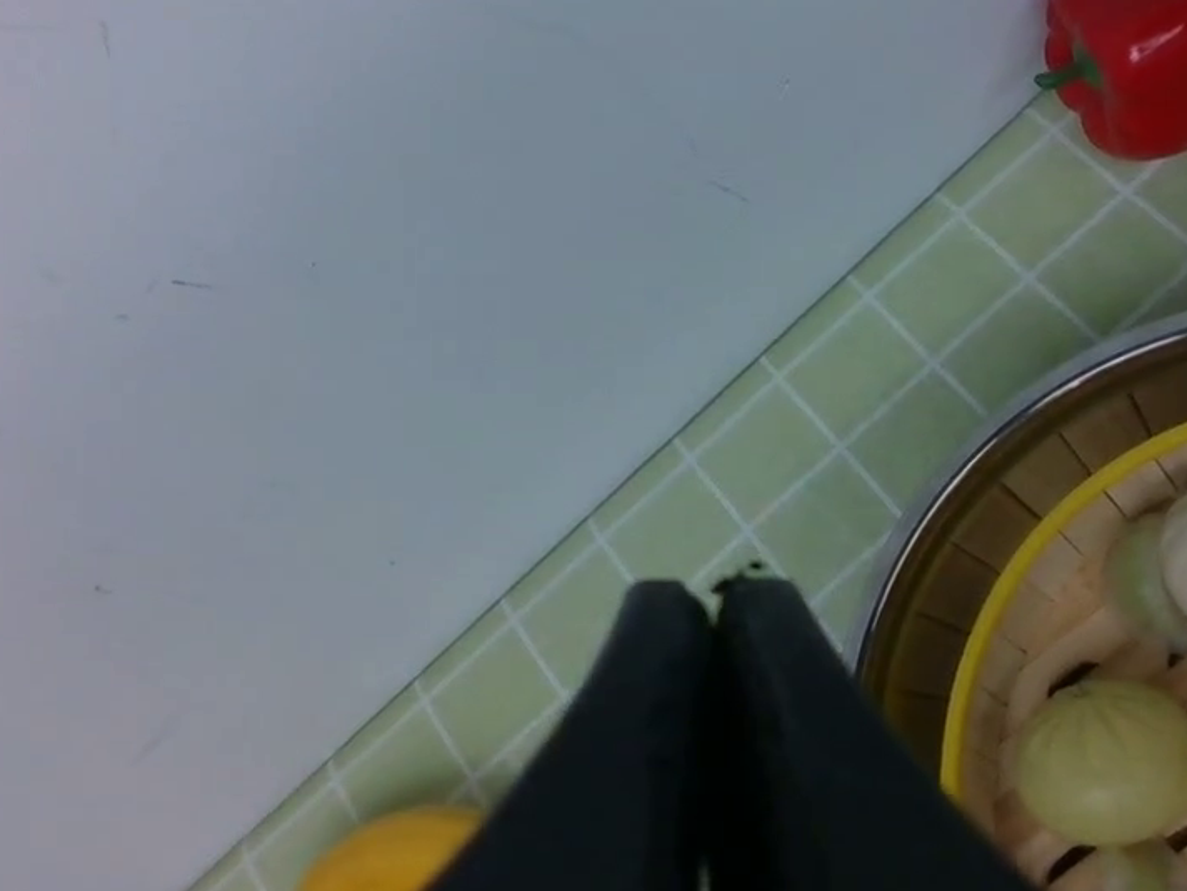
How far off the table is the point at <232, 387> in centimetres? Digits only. 21.5
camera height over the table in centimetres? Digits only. 50.2
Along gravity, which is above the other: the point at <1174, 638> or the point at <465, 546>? point at <465, 546>
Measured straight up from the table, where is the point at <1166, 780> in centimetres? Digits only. 5.1
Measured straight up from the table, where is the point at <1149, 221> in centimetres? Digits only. 0.0
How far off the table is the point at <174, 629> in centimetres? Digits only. 15.0
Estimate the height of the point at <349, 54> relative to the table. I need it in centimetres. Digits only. 27.3
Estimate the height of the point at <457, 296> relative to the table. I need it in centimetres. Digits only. 18.1
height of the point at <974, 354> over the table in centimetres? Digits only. 0.0
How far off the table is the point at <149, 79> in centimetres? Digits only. 30.6
